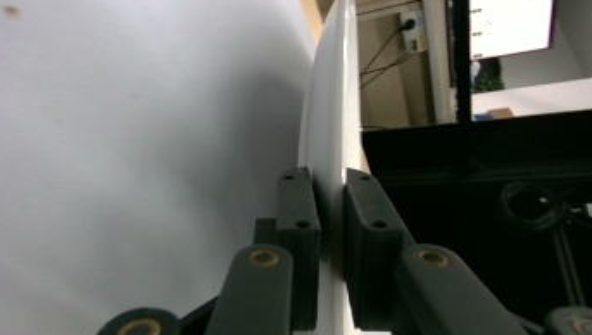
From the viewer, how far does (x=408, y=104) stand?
1.627 meters

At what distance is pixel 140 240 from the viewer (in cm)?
10.4

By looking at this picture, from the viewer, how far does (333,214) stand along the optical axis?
0.317ft

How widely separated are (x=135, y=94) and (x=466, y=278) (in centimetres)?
9.7

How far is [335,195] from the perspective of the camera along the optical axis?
0.320 ft

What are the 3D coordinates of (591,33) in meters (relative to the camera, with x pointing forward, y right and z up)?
(3.552, 2.785, 1.262)

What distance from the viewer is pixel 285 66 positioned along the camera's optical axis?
0.209 m

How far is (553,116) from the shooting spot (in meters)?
1.109

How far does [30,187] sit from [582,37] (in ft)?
15.667

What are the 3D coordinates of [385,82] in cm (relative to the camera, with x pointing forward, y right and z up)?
(156.4, 37.3, 35.4)

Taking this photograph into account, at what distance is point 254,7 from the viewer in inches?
7.02

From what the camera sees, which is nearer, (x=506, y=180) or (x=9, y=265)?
(x=9, y=265)

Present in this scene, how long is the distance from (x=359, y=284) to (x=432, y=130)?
4.178ft

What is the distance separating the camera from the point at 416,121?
1687 millimetres

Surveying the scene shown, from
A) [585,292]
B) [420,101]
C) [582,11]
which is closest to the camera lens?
[585,292]

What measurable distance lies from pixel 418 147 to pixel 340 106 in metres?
1.286

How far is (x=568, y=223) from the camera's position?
3.689 feet

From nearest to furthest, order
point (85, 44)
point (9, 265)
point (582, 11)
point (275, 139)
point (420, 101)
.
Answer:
1. point (9, 265)
2. point (85, 44)
3. point (275, 139)
4. point (420, 101)
5. point (582, 11)

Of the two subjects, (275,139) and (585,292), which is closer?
(275,139)

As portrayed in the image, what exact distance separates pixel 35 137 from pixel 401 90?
1.610m

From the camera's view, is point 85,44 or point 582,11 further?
point 582,11

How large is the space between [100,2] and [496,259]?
1325 millimetres

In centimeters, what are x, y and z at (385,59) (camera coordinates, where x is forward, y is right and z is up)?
(148.3, 35.3, 42.4)
